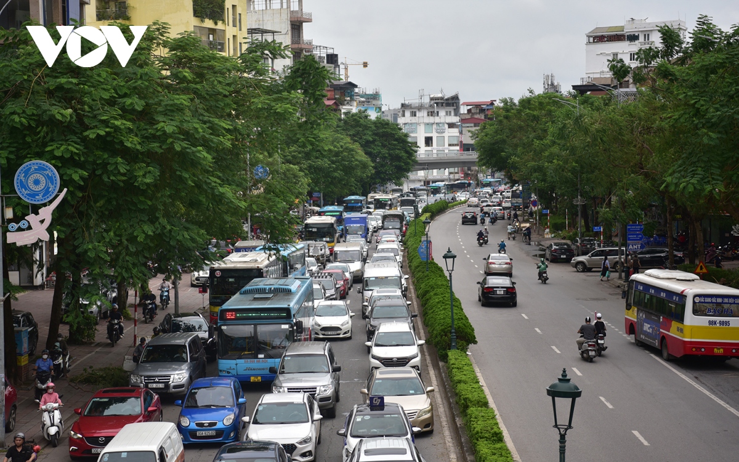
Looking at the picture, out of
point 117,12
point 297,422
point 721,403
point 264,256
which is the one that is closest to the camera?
point 297,422

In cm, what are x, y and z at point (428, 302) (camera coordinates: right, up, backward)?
(235, -286, -3127)

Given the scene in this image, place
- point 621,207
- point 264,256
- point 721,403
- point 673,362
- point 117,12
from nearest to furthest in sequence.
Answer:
point 721,403 < point 673,362 < point 264,256 < point 621,207 < point 117,12

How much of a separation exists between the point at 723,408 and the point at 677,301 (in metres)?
5.03

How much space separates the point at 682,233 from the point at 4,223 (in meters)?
49.7

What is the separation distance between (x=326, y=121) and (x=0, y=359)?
14.6 metres

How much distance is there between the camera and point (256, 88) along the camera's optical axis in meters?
26.9

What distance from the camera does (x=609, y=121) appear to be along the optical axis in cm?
3947

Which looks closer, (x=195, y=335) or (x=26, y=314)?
(x=195, y=335)

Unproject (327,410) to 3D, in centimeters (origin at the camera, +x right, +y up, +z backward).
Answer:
(-105, -453, -1975)

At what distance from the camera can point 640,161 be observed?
39.3 meters

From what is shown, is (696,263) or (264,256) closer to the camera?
(264,256)

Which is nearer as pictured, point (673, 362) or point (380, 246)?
point (673, 362)

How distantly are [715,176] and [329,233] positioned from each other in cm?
3521

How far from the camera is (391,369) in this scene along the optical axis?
1922 cm

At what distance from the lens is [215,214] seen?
26031 millimetres

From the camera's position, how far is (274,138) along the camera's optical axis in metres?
27.2

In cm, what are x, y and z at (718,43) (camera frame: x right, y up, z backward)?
(1322, 711, -2969)

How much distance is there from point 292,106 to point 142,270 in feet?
27.3

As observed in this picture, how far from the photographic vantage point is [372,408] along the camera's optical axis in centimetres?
1565

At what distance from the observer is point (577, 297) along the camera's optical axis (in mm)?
40781

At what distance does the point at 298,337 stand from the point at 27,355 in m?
8.71

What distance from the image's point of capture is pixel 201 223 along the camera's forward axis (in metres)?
28.0
